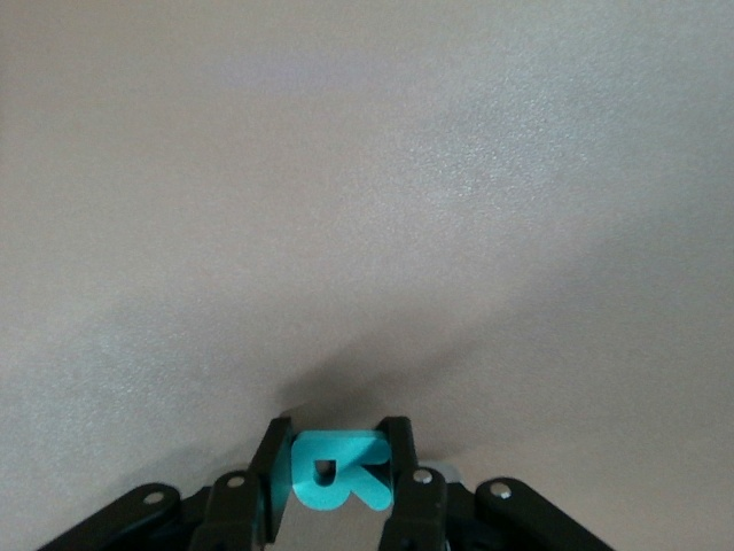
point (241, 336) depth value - 16 cm
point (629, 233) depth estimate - 16 cm
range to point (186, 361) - 16 cm
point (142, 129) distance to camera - 16 cm
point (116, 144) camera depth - 16 cm
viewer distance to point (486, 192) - 16 cm
